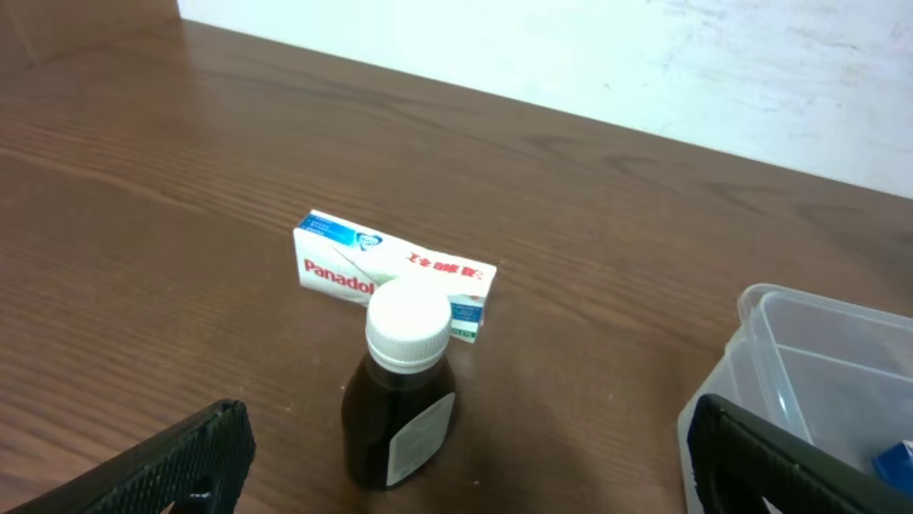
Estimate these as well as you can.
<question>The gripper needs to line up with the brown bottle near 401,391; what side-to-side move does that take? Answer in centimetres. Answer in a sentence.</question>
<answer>I need to move sideways to line up with the brown bottle near 401,391, and the move is 2.1 cm left.</answer>
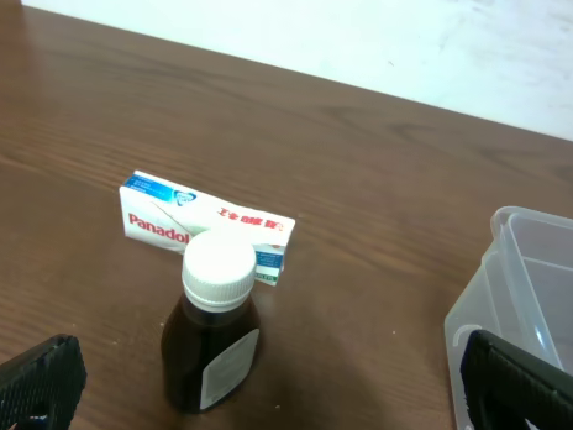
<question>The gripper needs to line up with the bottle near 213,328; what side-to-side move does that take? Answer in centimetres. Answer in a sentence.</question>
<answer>I need to move sideways to line up with the bottle near 213,328, and the move is 2.1 cm left.</answer>
